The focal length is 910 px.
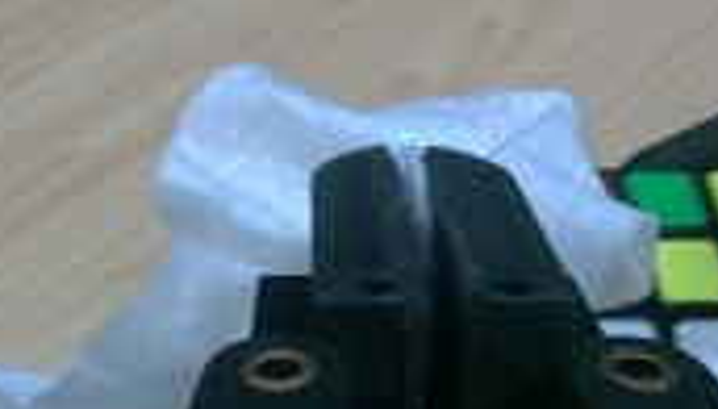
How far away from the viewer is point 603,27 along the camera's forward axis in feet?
1.220

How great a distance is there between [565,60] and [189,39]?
151 mm

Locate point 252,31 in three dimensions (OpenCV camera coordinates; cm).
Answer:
(-4.4, -7.2, 37.4)

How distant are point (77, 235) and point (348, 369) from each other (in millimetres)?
247

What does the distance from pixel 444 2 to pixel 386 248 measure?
313mm

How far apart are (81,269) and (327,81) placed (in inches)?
4.73

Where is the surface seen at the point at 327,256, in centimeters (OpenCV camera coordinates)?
(-0.3, 0.5, 8.6)

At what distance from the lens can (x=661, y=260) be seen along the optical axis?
0.611 ft

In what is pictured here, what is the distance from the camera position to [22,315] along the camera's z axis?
278mm

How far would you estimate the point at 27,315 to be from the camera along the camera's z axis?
0.278 meters

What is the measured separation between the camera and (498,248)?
0.084 meters

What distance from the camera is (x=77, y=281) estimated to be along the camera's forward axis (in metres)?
0.287

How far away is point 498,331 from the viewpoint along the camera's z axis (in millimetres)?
76

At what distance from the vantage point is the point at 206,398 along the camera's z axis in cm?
6.8

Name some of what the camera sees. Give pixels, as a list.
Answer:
- white wipe [273, 169]
